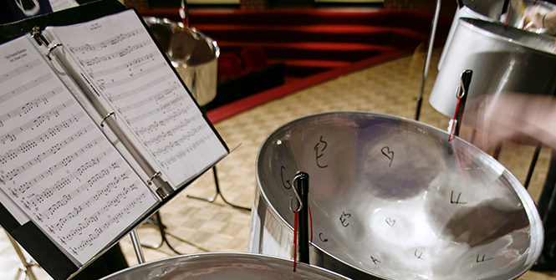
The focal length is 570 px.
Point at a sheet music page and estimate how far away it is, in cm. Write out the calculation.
Position in the image: (143, 94)
Edges: (86, 23), (203, 169)
Size in pixels = sqrt((203 - 86)^2 + (169 - 23)^2) = 187 px
True size: about 26.5 cm
Distance = focal length * true size / size in pixels = 570 * 26.5 / 187 = 80.8 cm
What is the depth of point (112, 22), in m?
0.793
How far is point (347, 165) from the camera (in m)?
0.936
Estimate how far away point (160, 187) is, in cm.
81.2
